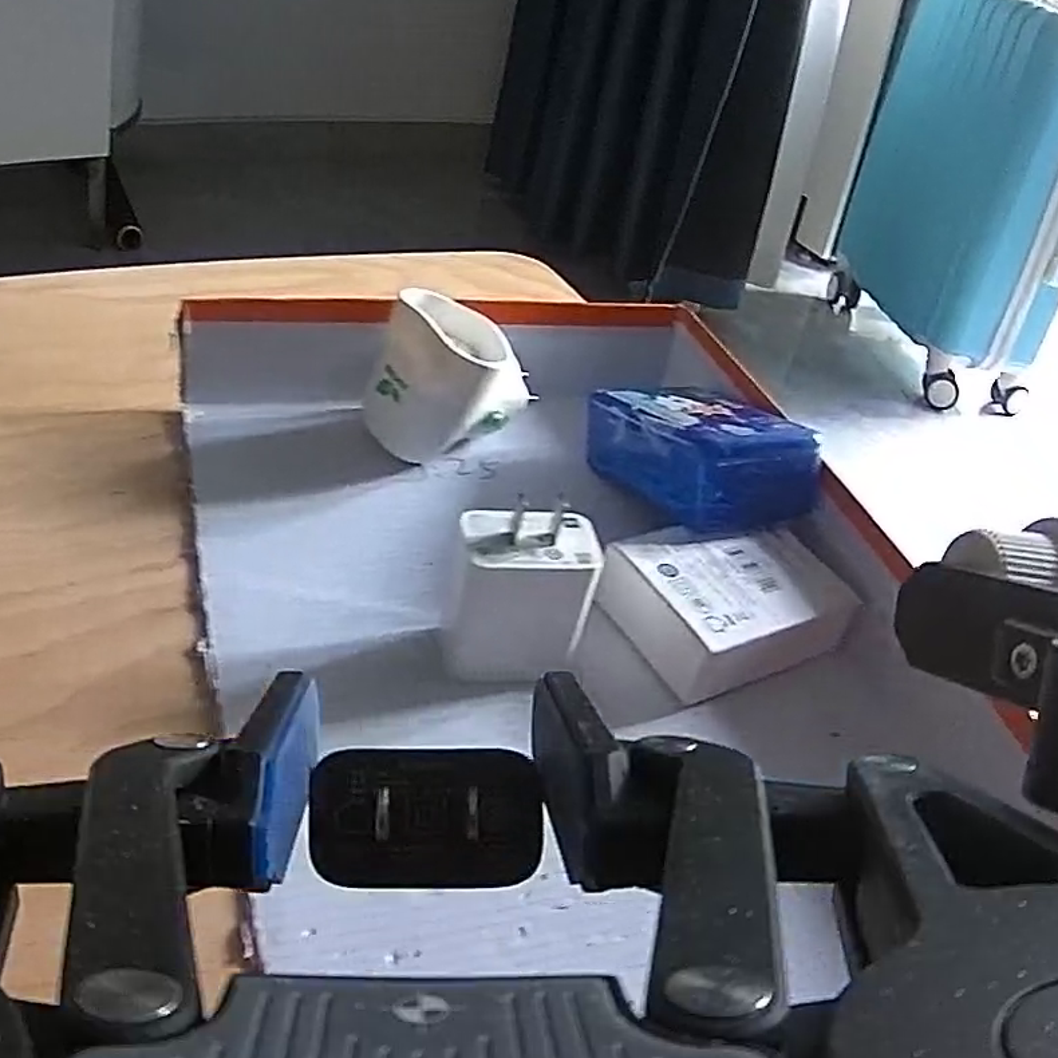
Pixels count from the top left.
If this photo were flipped top to bottom, which half would the part of the orange-edged tray @ x=300, y=547 appear in, left or right?
=> left
Nudging the white labelled box @ x=729, y=607 so it sits nearer the image's vertical centre line means moving it which way, left or right?
=> left
Moving the blue box @ x=702, y=453 away from the photo's centre by pushing: which side is the pusher on, right or left?
=> left
If the camera rolled a half turn around its lens axis, which side of the image would the orange-edged tray @ x=300, y=547 be on, left or right?
=> right
